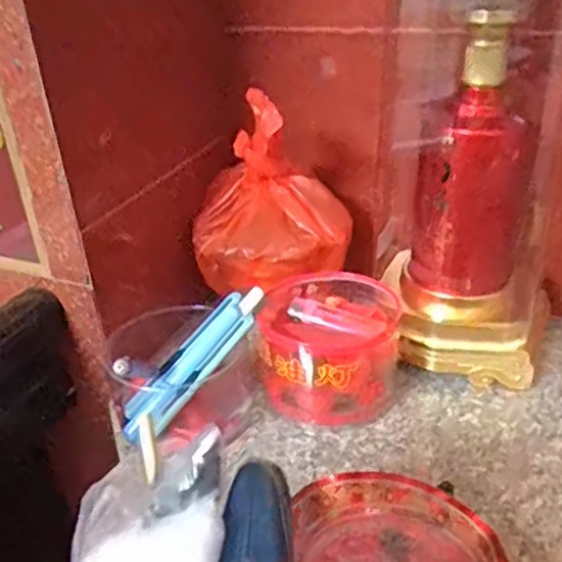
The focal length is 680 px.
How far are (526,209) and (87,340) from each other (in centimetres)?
37.0

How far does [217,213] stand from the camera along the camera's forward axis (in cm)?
63.2

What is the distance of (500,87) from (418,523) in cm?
32.2

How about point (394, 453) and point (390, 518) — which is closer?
point (390, 518)

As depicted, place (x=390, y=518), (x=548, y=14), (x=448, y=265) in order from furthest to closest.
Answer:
(x=448, y=265) → (x=548, y=14) → (x=390, y=518)

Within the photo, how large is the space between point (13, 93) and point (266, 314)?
26.1cm

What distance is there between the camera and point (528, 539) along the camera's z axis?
0.44 m

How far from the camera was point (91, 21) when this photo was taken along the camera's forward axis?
1.722 ft

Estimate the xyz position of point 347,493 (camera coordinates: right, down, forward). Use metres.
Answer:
(0.044, 0.139, 0.437)

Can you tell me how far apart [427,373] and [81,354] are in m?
0.30

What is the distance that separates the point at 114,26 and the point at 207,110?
0.15 m

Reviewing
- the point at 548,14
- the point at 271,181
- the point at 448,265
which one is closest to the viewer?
the point at 548,14

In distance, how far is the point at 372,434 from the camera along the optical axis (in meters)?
0.53

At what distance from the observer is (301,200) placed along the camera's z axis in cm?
59.3

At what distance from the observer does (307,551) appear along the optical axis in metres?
0.40

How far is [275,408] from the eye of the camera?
0.56 meters

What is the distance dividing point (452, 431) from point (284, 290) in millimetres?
181

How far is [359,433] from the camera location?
0.53 m

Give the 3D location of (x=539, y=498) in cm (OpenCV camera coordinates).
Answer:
(17.8, 15.1, 47.0)

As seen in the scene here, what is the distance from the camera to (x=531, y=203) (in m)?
0.55

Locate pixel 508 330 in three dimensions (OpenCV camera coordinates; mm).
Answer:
(187, 42, 568)

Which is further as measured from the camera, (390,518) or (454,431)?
(454,431)

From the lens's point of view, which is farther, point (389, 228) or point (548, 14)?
point (389, 228)
